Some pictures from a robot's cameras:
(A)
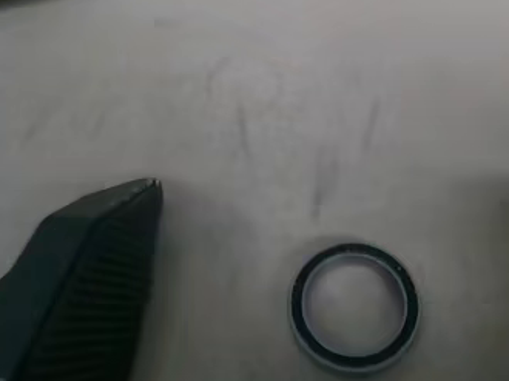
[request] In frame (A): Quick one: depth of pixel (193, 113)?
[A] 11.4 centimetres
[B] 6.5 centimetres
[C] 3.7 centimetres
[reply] [A]
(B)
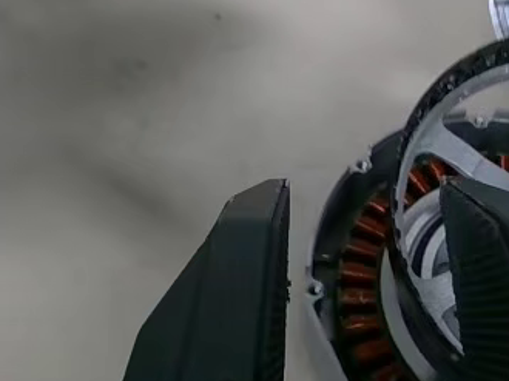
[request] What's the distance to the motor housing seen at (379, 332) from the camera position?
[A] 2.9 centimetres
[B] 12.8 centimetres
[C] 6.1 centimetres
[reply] [B]
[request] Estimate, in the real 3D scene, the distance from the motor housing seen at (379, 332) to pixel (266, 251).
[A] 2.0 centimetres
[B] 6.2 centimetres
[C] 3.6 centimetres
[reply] [B]
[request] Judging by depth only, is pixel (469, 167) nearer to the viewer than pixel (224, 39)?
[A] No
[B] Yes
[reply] [B]
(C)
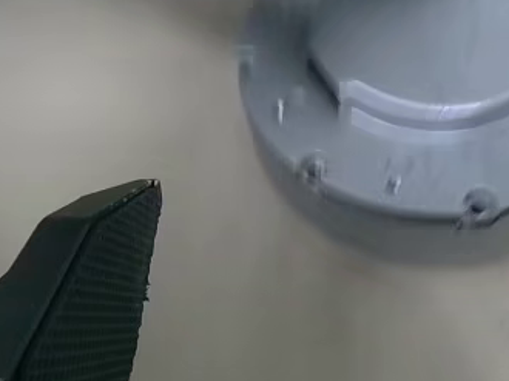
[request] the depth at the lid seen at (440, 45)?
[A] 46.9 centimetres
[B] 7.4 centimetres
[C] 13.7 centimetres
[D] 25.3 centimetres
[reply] [C]
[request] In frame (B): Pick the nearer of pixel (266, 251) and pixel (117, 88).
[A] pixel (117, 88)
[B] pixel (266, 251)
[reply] [B]
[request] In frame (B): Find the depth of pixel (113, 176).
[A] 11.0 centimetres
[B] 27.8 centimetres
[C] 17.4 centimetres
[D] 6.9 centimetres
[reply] [C]
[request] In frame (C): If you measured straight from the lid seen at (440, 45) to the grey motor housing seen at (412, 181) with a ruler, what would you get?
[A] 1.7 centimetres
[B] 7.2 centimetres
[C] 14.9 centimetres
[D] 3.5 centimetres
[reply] [D]
